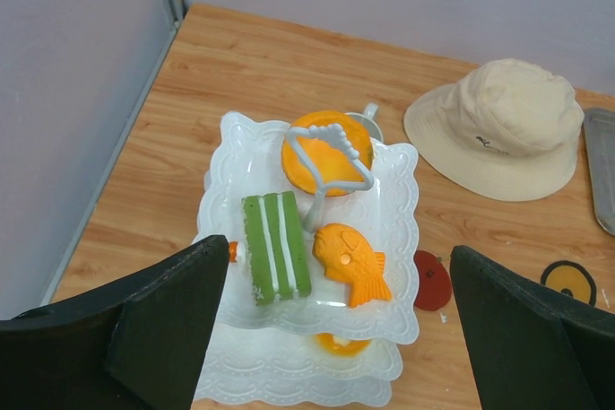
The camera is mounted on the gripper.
Given a 2 cm finger opening, is the green striped cake narrow enough? (Y/N)
Answer: N
In the picture, does the path from the green striped cake to the round orange pastry seen at <332, 162> go down or up?
Answer: up
in the photo, does the orange fish pastry seen at <353, 263> have to go down or up to get to the round orange pastry seen at <332, 162>?
Answer: up
